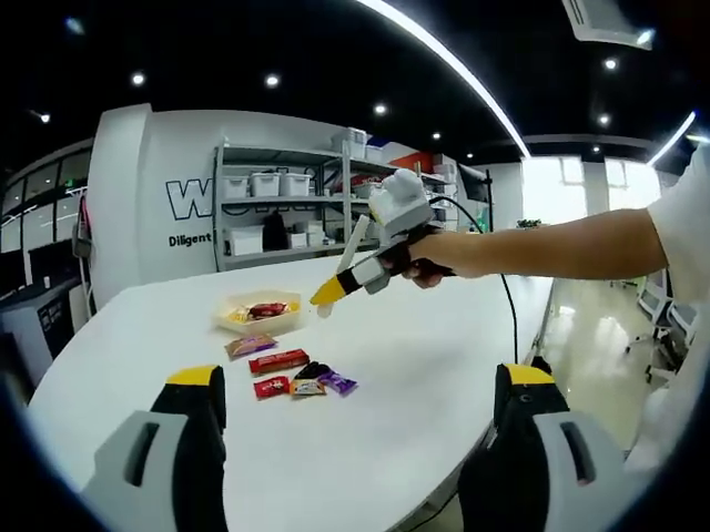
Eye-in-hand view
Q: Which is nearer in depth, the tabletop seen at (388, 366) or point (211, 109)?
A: the tabletop seen at (388, 366)
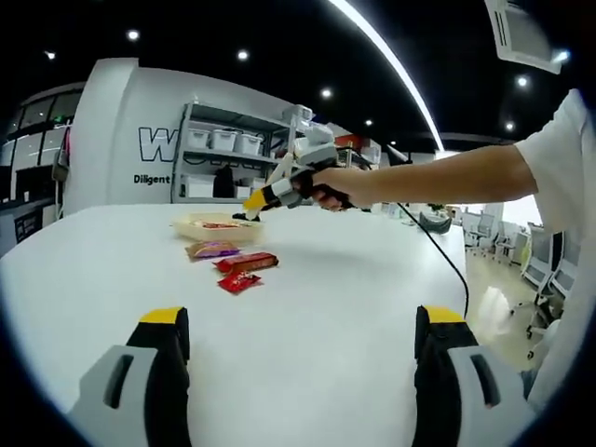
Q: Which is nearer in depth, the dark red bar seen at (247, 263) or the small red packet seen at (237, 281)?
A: the small red packet
